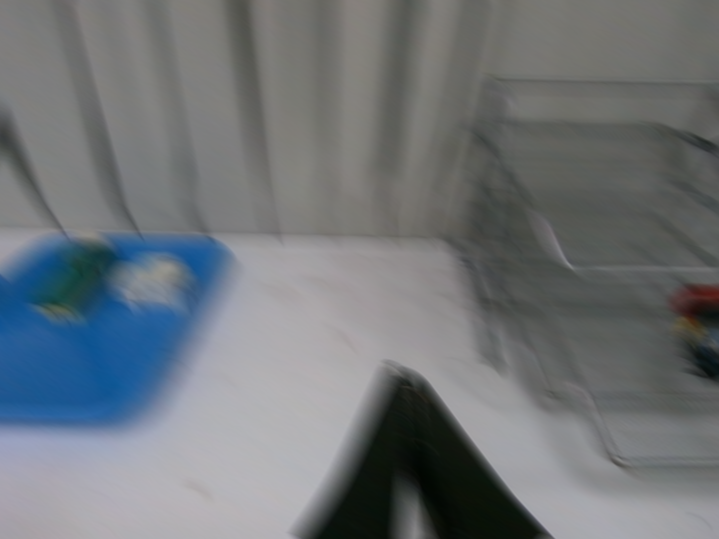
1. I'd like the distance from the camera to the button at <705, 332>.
34.8 centimeters
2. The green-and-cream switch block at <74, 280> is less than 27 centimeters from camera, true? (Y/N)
N
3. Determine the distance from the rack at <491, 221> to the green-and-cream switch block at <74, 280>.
50.7 centimeters
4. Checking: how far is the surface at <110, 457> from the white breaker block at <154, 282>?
22.4 centimeters
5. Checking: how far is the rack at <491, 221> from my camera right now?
49.5 centimeters
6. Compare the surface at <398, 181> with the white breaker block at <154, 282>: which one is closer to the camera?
the white breaker block at <154, 282>
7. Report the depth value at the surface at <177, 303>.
56.7 centimeters
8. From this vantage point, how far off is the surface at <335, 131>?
61.1 centimeters
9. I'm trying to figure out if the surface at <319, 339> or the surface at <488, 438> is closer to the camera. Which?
the surface at <488, 438>
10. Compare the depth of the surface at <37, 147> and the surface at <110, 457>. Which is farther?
the surface at <37, 147>
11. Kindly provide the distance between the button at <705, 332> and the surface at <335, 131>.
45.7 centimeters
